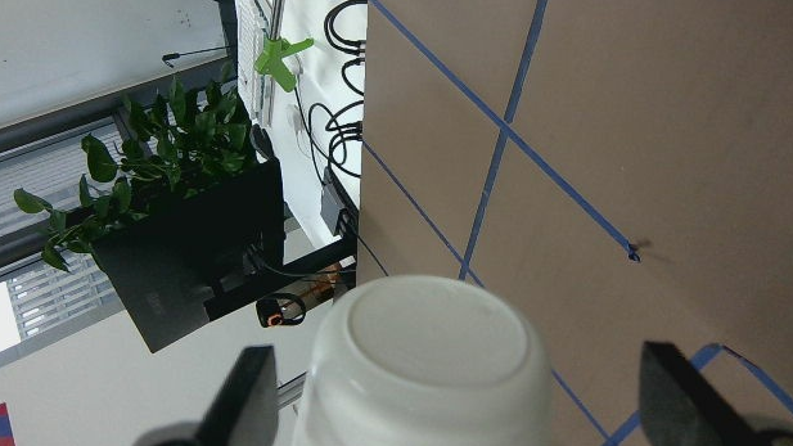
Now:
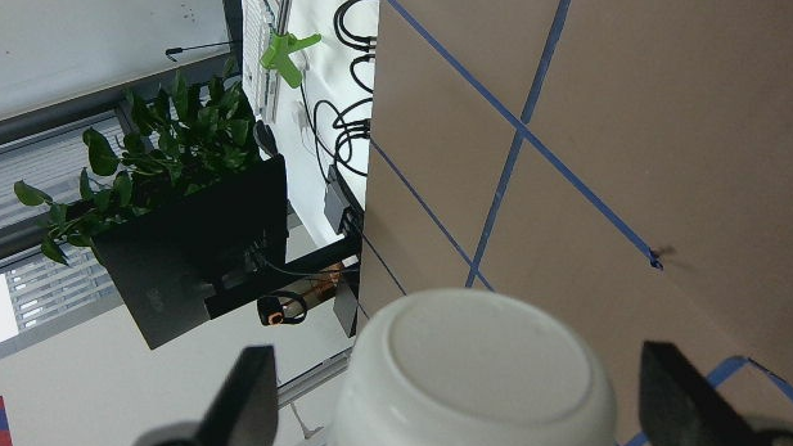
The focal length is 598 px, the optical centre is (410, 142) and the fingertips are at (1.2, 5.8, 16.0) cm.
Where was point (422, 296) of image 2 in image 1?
[382, 282]
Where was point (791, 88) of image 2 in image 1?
[751, 85]
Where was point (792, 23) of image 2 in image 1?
[750, 24]
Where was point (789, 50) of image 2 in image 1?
[748, 49]
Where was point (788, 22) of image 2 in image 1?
[746, 22]
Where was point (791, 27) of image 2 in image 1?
[749, 27]
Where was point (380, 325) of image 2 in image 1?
[341, 309]
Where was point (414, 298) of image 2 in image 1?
[374, 285]
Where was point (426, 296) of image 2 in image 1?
[386, 282]
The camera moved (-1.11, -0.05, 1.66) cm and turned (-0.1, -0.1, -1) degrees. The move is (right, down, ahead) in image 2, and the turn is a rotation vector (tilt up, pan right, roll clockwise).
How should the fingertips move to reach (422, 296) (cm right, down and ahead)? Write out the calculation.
In image 1: (382, 282)
Lens distortion: small
Corrected for the turn = (382, 282) rotated by (0.1, 0.1, 1) degrees = (381, 280)
Disparity in x = 381 - 422 = -41 px
Pixels from centre = 381 - 410 = -29 px
Depth = (focal length · move right - pixels from centre · move ahead) / disparity = (598 · (-1.11) - (-29) · 1.66) / (-41) = (-663.78 - (-48.14)) / (-41) = -615.64 / (-41) = 15.0 cm
Right of the camera = (x - centre x) · depth / focal length = (422 - 410) · 15.0 / 598 = 0.3 cm
Down from the camera = (y - centre y) · depth / focal length = (296 - 142) · 15.0 / 598 = 3.9 cm
From the fingertips = (right, down, depth) - fingertips = (0.3, 3.9, 15.0) - (1.2, 5.8, 16.0) = (-0.9, -1.9, -1.0) cm
Is that point where the fingertips would close? no
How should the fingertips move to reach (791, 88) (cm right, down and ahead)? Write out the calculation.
In image 1: (751, 85)
Lens distortion: small
Corrected for the turn = (751, 85) rotated by (0.1, 0.1, 1) degrees = (753, 90)
Disparity in x = 753 - 791 = -38 px
Pixels from centre = 753 - 410 = 343 px
Depth = (focal length · move right - pixels from centre · move ahead) / disparity = (598 · (-1.11) - 343 · 1.66) / (-38) = (-663.78 - 569.38) / (-38) = -1233.16 / (-38) = 32.5 cm
Right of the camera = (x - centre x) · depth / focal length = (791 - 410) · 32.5 / 598 = 20.7 cm
Down from the camera = (y - centre y) · depth / focal length = (88 - 142) · 32.5 / 598 = -2.9 cm
From the fingertips = (right, down, depth) - fingertips = (20.7, -2.9, 32.5) - (1.2, 5.8, 16.0) = (19.5, -8.7, 16.5) cm
Is that point where the fingertips would close? no
